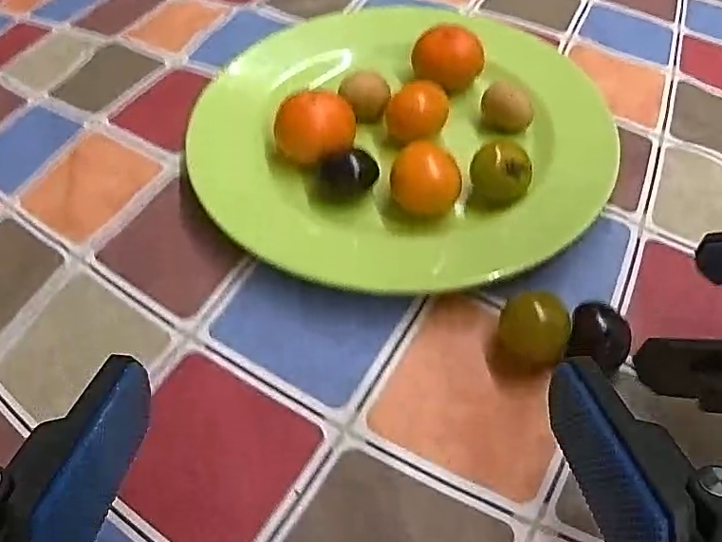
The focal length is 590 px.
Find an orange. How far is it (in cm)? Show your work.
Pixel: (316, 124)
Edges: (276, 142), (350, 107)
Size in the image = √((350 − 276)² + (142 − 107)²) = 82 px
True size ≈ 3.9 cm
Distance = focal length × true size ÷ size in the image = 590 × 3.9 ÷ 82 = 28.1 cm
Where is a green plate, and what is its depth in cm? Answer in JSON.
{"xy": [368, 244], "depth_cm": 24.4}
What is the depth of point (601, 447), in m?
0.086
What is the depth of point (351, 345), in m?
0.225
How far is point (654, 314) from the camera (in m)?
0.222
